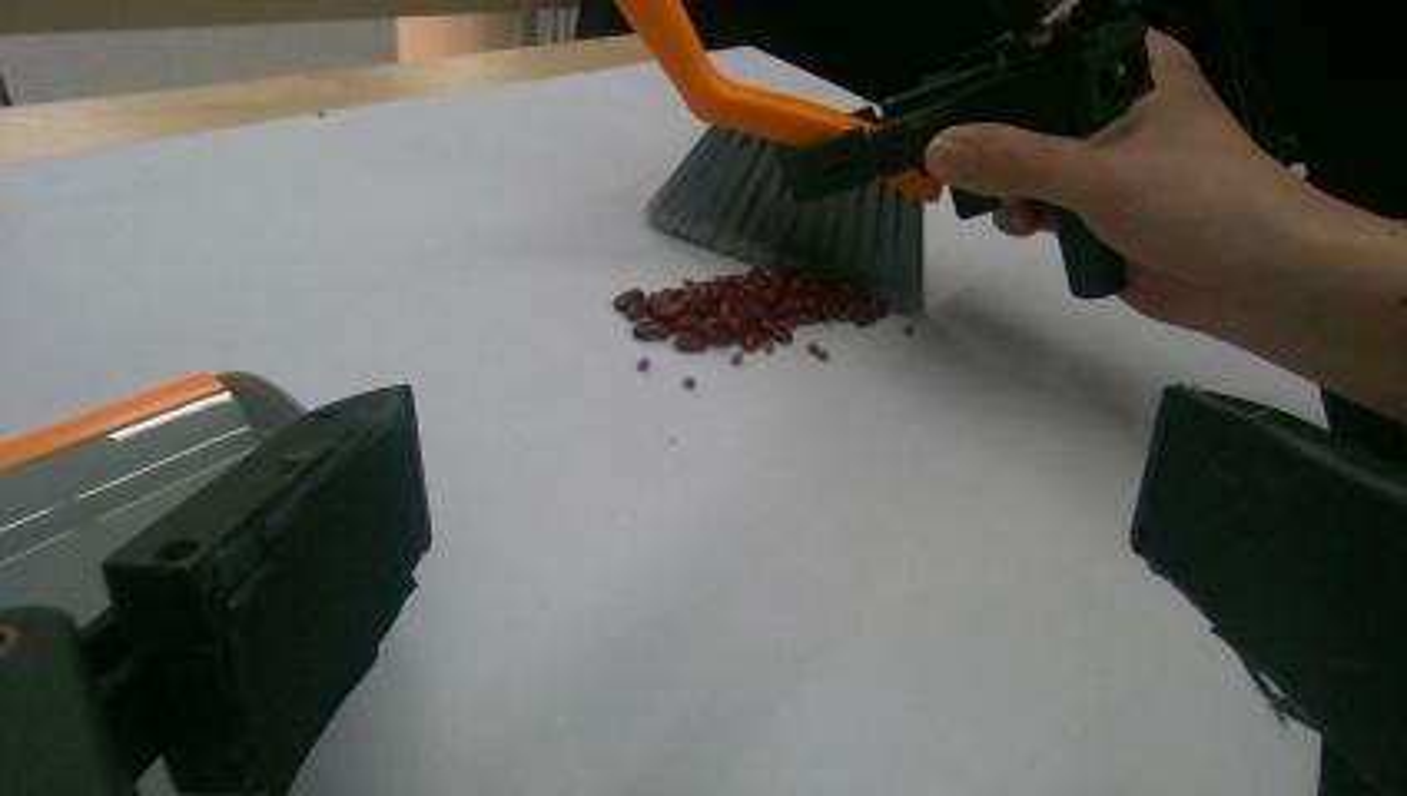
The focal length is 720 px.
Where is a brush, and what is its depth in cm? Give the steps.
Pixel: (847, 237)
Edges: (712, 247), (804, 101)
Size in pixels = √((804 − 712)² + (247 − 101)²) = 173 px
Actual size ≈ 8.2 cm
Distance = focal length × actual size / size in pixels = 720 × 8.2 / 173 = 34.1 cm
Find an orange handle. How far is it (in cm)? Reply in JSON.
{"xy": [778, 117], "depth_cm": 31.1}
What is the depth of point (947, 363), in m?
0.33
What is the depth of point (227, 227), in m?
0.30
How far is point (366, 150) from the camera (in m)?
0.37
